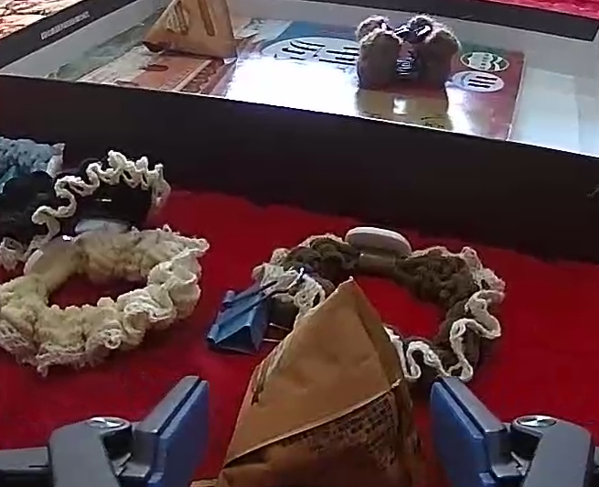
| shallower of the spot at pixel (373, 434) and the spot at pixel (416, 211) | The spot at pixel (373, 434). |
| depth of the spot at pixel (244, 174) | 0.268 m. |
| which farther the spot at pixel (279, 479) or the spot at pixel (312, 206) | The spot at pixel (312, 206). |
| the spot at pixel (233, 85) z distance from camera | 0.362 m. |
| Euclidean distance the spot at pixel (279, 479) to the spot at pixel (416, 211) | 0.131 m. |
